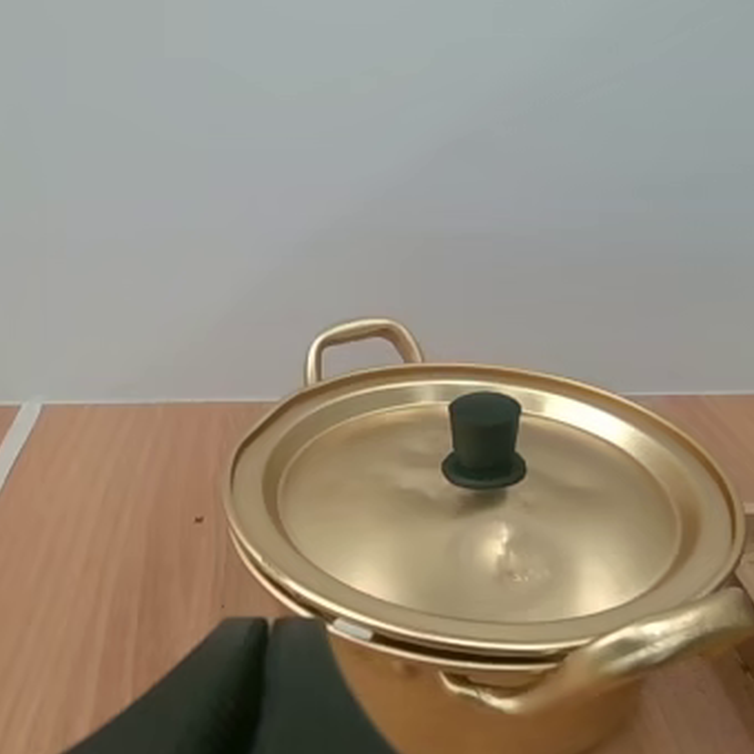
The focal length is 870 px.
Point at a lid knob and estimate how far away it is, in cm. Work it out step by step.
Position in the image: (480, 460)
Opposite edges: (483, 391), (483, 488)
Size in pixels = 488 − 391 = 97 px
Actual size ≈ 3.2 cm
Depth = focal length × actual size / size in pixels = 870 × 3.2 / 97 = 28.7 cm
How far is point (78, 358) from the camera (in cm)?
48.3
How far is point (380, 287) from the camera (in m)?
0.470
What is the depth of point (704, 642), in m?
0.206
